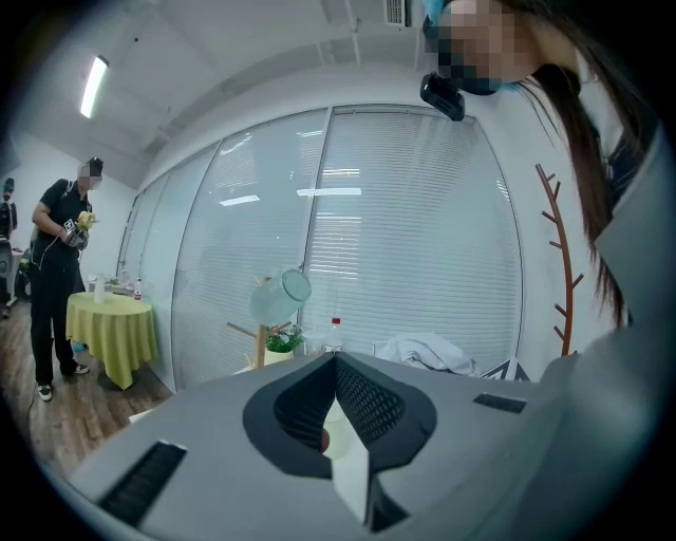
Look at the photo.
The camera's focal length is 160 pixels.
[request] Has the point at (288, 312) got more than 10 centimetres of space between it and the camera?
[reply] yep
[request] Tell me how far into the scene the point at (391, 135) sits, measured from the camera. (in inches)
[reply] about 30.1 inches
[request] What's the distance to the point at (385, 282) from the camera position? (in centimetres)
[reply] about 66.0 centimetres
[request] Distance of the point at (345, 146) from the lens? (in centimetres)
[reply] about 80.1 centimetres
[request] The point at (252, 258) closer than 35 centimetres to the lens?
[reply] nope
